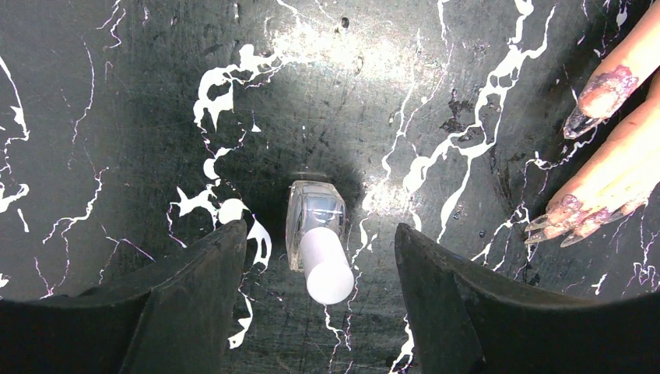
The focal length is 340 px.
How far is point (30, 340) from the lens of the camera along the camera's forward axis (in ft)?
0.145

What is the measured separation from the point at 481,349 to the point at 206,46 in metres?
0.146

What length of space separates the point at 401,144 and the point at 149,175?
0.122 m

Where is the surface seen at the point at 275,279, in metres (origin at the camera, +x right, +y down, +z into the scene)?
(-0.026, 0.048, 0.181)

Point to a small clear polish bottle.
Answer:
[310, 211]

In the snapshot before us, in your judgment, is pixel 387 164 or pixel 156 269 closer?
pixel 156 269

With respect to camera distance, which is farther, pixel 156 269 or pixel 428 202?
pixel 428 202

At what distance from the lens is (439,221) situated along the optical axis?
188mm

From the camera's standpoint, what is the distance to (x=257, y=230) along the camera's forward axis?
0.562 feet

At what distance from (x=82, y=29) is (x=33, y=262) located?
10.9cm

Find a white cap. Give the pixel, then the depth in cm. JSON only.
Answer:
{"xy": [328, 268], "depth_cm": 10.7}

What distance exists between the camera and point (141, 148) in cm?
15.0

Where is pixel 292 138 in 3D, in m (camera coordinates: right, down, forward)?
(-0.015, -0.025, 0.160)

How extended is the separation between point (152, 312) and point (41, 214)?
126mm

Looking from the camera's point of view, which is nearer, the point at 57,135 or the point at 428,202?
the point at 57,135

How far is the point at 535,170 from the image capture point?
18.9cm

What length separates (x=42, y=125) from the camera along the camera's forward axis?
0.463 feet

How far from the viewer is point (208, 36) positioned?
0.142 metres

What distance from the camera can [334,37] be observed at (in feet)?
0.493
